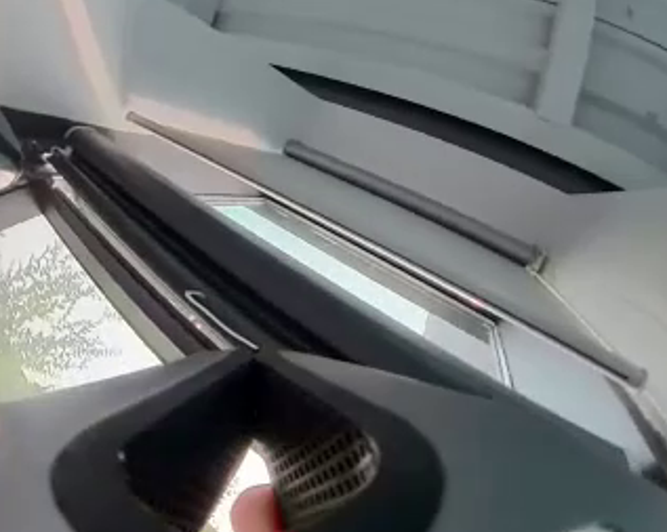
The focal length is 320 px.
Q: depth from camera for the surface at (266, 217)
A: 94.0cm.
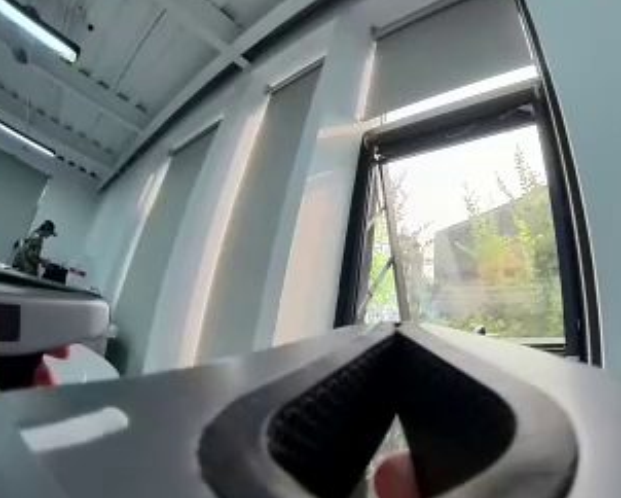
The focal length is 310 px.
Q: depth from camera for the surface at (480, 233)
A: 101.2cm.
